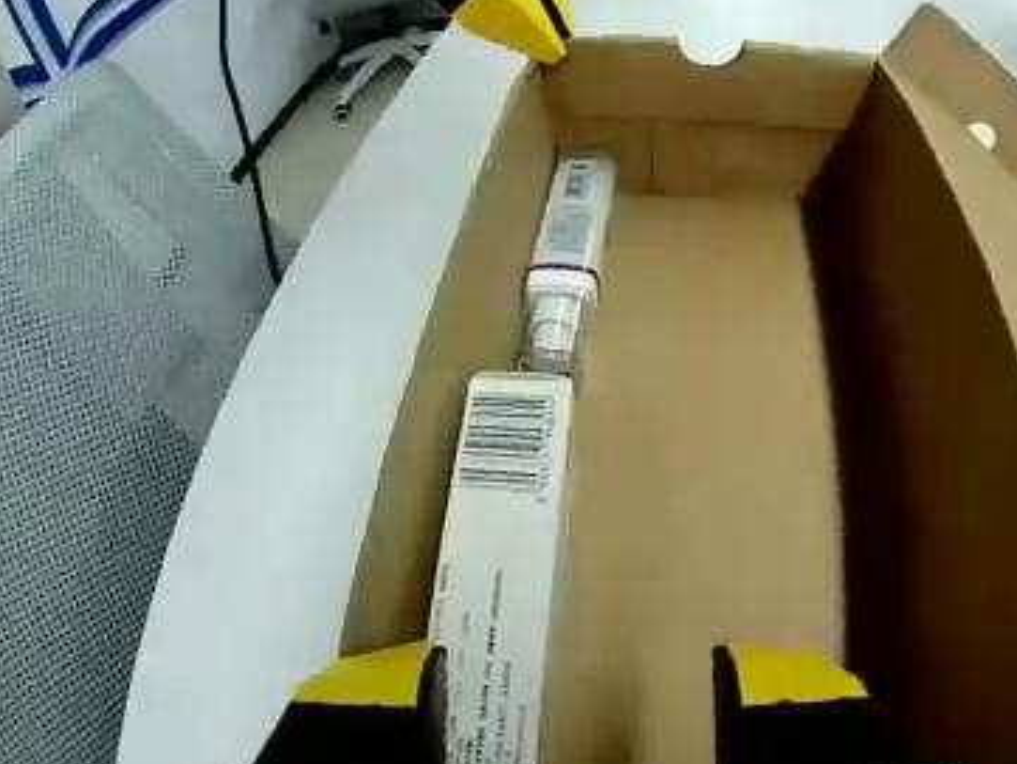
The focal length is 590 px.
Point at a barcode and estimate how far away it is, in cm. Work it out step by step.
Location: (502, 455)
Edge pixels: (462, 437), (549, 446)
Apparent size = √((549 - 462)² + (446 - 437)²) = 87 px
True size ≈ 2.3 cm
Distance = focal length · true size / apparent size = 590 · 2.3 / 87 = 15.6 cm
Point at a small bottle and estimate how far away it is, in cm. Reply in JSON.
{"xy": [570, 238], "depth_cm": 23.6}
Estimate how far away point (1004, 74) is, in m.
0.20
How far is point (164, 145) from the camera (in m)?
0.23
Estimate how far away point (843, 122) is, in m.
0.23
